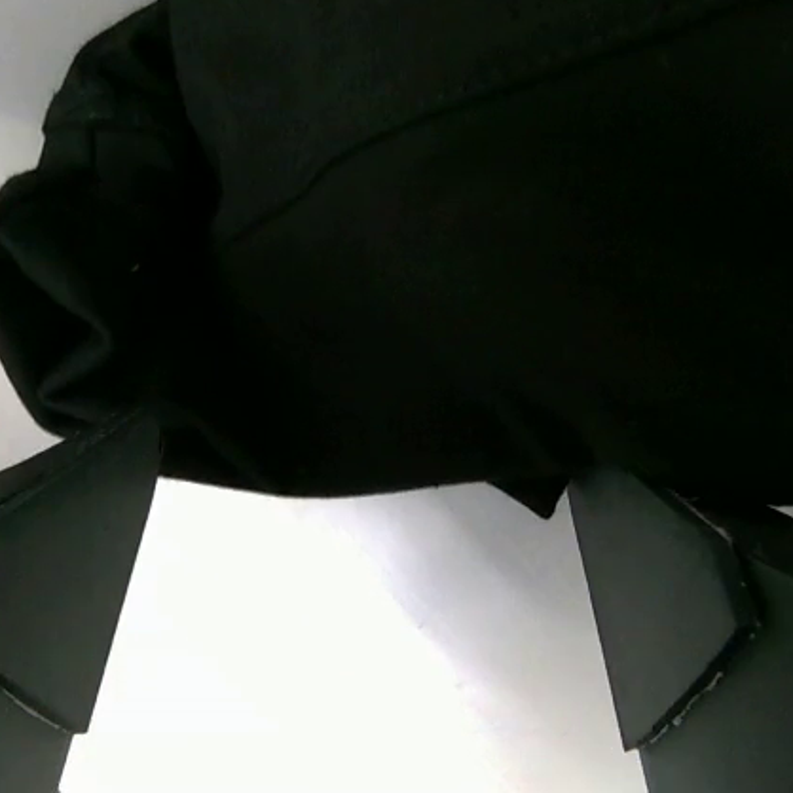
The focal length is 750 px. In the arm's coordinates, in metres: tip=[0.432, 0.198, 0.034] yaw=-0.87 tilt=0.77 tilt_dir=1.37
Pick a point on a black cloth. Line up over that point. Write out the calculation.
Black cloth: pixel (516, 186)
Where the gripper would land: (371, 420)
Offset right in the image ≈ 0.031 m
Offset up in the image ≈ 0.049 m
Image right, in the arm's axes = (cos(yaw), sin(yaw)) = (cos(-0.87), sin(-0.87)) = (0.645, -0.764)
Image up, in the arm's axes = (-sin(yaw), cos(yaw)) = (0.764, 0.645)
Move = offset right × image right + offset up × image up = 0.031 × (0.645, -0.764) + 0.049 × (0.764, 0.645) = (0.057, 0.008) m
Goal = tip + move = (0.432, 0.198) + (0.057, 0.008) = (0.489, 0.206) m
Distance to move = √(0.057² + 0.008²) = 0.058 m
Lined up already (within 0.02 m)? 0.058 ≥ 0.02, so no
